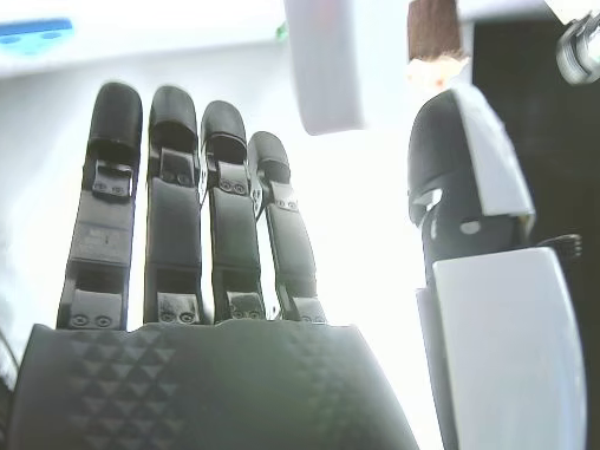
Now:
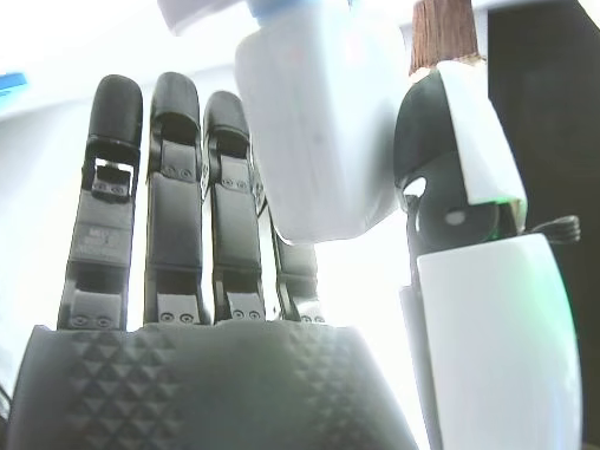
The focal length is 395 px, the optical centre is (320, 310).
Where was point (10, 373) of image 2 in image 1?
[8, 324]
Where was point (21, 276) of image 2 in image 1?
[29, 231]
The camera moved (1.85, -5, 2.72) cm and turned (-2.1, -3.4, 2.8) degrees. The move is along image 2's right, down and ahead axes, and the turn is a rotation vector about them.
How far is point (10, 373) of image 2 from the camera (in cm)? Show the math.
In image 1: (8, 324)
Lens distortion: too large to triangulate
Depth by eye ≈ 41.2 cm
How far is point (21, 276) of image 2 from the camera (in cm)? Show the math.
In image 1: (29, 231)
Lens distortion: too large to triangulate
Depth by eye ≈ 39.1 cm
